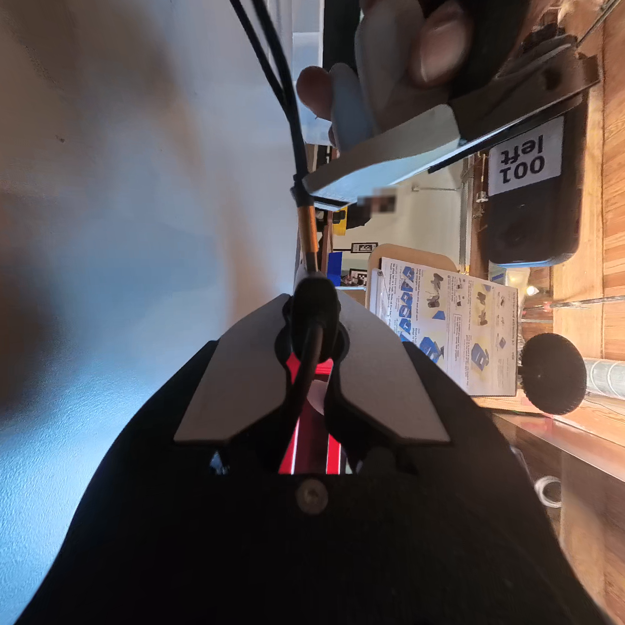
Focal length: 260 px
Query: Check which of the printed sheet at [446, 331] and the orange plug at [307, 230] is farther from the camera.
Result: printed sheet
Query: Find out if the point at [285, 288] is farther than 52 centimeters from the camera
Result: No
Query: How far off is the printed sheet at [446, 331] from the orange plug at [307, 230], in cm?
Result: 58.3
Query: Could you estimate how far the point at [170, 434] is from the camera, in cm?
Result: 6.4
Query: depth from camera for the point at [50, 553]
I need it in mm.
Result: 77
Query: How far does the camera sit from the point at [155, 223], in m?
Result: 0.110
